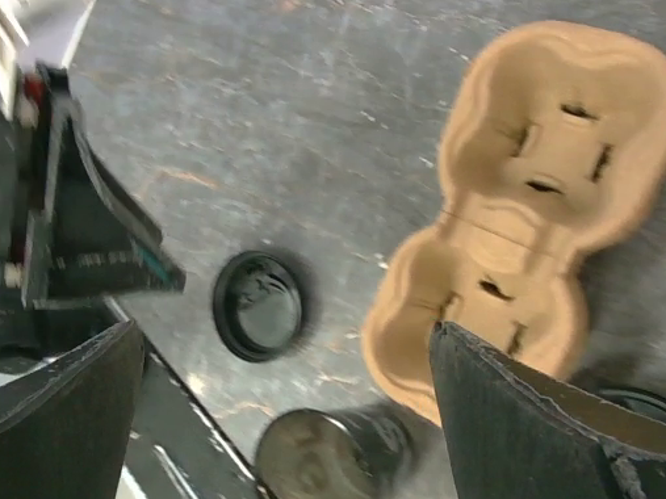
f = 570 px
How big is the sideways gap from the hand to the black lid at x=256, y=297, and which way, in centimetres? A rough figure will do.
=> Around 3 centimetres left.
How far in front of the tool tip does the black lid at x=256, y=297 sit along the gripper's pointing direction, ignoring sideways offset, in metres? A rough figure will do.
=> Approx. 0.20 metres.
